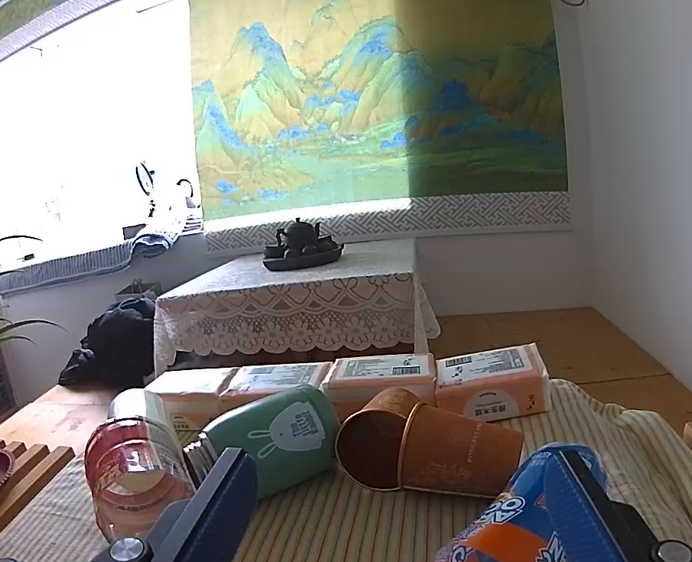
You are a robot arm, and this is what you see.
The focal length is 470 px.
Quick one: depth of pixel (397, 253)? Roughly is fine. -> The depth is 55 inches.
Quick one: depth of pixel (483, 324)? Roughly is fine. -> The depth is 66 inches.
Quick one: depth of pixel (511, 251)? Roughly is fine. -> The depth is 68 inches.
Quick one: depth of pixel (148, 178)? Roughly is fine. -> The depth is 102 inches.
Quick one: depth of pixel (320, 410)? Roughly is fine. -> The depth is 14 inches.
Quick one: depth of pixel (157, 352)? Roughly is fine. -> The depth is 48 inches.
